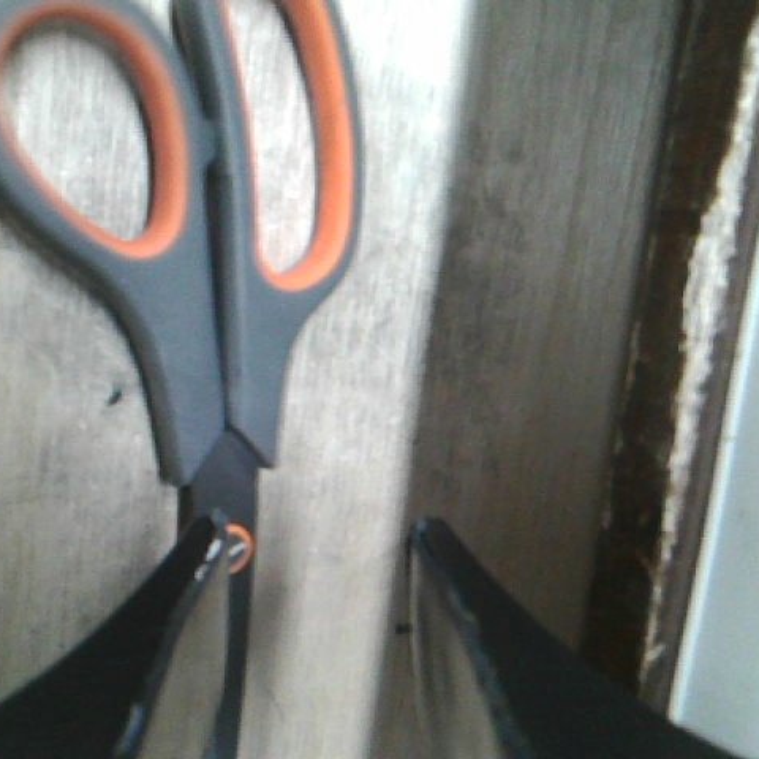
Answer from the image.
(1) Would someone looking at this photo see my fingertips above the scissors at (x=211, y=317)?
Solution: no
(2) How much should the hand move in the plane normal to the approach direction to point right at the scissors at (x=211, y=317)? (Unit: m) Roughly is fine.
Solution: left 0.03, then up 0.02
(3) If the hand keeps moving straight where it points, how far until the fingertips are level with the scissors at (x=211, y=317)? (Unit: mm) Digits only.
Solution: 60
